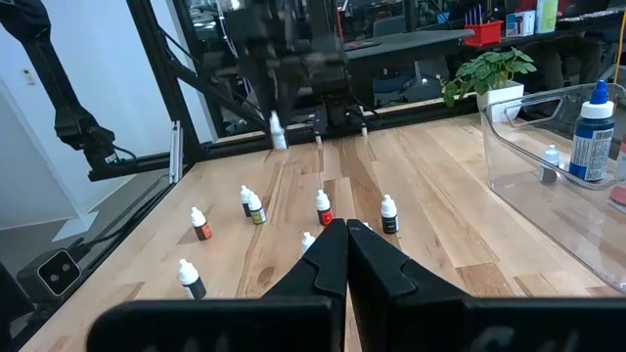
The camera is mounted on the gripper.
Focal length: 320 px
### What's the distance from my viewpoint to pixel (166, 248), in metres? Return JSON.
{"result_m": 0.45}

### For this photo, is pixel (422, 89) or pixel (290, 90) closer to the camera? Return JSON.
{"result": "pixel (290, 90)"}

### What's the depth of pixel (135, 94) in this frame, in metres? Return JSON.
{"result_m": 2.86}

